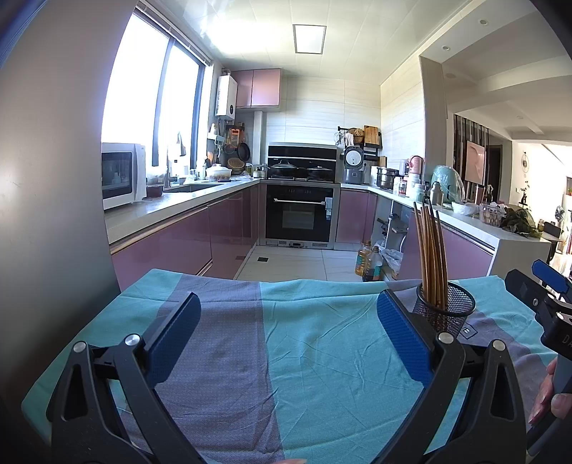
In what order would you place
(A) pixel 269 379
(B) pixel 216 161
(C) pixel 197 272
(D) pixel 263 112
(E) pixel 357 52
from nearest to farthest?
(A) pixel 269 379 → (C) pixel 197 272 → (E) pixel 357 52 → (B) pixel 216 161 → (D) pixel 263 112

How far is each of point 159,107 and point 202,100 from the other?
0.840 m

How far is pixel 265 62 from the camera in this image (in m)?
2.150

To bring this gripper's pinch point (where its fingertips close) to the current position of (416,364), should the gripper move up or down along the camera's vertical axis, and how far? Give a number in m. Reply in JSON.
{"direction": "down", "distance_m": 0.019}

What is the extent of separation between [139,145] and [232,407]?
3.151 feet

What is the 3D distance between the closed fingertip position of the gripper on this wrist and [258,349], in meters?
0.188

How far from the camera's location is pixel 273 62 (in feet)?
7.127

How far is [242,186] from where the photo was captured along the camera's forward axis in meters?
1.818

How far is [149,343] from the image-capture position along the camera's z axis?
6.4 cm

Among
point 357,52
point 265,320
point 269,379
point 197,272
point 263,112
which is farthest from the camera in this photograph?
point 263,112

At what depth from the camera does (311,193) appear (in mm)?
2524

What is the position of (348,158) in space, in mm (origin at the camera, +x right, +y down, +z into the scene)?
(774, -960, 2715)

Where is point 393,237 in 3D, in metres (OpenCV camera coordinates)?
(0.919, 0.049, 1.792)

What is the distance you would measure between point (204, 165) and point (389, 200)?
1.953 m

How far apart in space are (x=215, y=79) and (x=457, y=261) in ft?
9.503

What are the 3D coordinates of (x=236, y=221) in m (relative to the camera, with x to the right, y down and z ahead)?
(-0.428, -0.079, 1.756)

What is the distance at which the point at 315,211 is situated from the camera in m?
2.584

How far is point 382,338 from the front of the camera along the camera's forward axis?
0.284 metres

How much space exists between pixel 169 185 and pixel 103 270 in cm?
131.1

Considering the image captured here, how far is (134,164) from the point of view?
716 mm

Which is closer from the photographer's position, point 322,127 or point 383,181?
point 383,181

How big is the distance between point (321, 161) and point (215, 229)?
1.933 metres

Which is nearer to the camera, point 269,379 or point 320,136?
point 269,379

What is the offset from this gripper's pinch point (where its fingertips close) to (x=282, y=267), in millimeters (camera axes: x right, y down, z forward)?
(-65, 322, 2059)

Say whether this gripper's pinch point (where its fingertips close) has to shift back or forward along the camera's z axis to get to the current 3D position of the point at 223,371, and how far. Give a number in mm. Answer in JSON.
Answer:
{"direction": "forward", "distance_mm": 91}

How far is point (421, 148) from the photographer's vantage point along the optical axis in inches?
65.84

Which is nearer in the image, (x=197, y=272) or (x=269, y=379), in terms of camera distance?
(x=269, y=379)
